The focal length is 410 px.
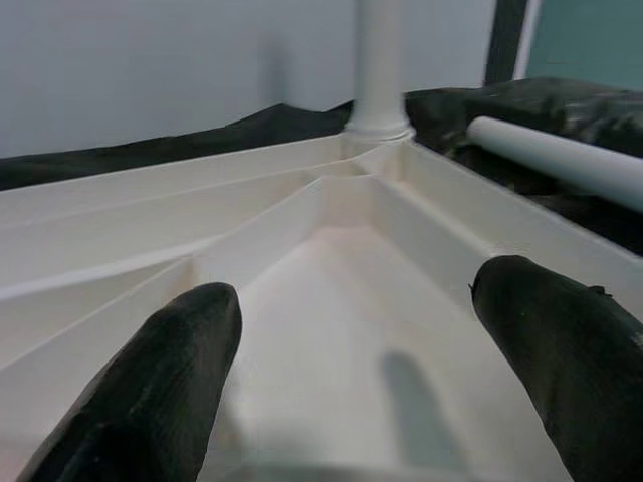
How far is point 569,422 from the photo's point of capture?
0.070 metres

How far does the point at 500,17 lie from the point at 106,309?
2.445 feet

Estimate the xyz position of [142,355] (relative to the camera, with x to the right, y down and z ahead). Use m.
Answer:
(-0.030, 0.019, 0.066)

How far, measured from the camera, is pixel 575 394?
0.068 m

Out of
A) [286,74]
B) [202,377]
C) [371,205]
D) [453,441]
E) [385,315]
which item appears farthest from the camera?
[286,74]

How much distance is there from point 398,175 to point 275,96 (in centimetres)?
30.3

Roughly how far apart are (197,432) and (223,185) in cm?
19.2

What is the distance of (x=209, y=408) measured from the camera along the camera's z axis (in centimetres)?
8.0

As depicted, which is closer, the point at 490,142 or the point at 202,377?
the point at 202,377

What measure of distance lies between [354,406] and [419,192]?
7.28 inches

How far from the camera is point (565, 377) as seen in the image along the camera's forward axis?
0.071m

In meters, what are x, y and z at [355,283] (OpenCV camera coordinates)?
(0.014, 0.020, 0.195)

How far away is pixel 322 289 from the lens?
0.191m

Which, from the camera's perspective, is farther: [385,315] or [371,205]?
[371,205]

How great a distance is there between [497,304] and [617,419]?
0.117ft

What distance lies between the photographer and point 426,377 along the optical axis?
0.140 metres

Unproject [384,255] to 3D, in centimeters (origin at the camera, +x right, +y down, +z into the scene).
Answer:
(3.1, 0.8, 21.6)

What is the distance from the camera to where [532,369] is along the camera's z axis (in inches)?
3.19

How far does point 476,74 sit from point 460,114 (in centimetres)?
29.9

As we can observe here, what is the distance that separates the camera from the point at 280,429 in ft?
0.410

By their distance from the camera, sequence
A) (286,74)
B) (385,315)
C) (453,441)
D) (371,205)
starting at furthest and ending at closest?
(286,74)
(371,205)
(385,315)
(453,441)

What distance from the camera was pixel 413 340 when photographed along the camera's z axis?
156mm

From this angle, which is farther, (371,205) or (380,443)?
(371,205)
